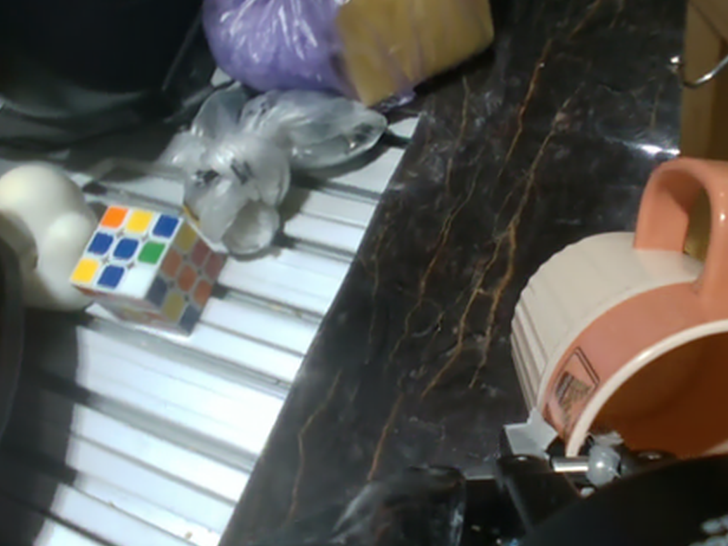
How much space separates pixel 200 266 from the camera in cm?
49.9

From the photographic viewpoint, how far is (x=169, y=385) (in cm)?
49.0

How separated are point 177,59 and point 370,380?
0.275 metres

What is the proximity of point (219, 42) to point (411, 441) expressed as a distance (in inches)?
11.05

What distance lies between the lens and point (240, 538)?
42.9 centimetres

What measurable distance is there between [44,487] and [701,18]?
1.427 feet

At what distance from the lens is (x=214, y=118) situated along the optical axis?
526 mm

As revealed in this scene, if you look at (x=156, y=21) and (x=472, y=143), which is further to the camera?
(x=156, y=21)

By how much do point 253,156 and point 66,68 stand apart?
128 mm

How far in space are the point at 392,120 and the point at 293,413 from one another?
20.7cm

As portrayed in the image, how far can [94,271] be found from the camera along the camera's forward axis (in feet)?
1.553

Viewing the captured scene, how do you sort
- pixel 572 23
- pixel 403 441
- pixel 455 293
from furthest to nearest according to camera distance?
pixel 572 23 → pixel 455 293 → pixel 403 441

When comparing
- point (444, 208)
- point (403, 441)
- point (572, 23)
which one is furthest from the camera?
point (572, 23)

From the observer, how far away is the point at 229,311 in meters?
0.501

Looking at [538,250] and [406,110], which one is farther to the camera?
[406,110]

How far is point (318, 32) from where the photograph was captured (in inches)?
18.70

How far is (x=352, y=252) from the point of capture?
493 millimetres

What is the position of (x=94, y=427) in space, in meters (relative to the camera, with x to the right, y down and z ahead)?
(-0.163, 0.094, 0.493)

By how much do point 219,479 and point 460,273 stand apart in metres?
0.180

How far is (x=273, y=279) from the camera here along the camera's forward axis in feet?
1.645

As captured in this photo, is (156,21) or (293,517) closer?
(293,517)

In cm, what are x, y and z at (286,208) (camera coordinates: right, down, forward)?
(-5.1, -4.2, 52.4)

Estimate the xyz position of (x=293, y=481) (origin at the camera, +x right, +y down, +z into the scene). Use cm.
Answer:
(-3.8, 11.4, 43.3)
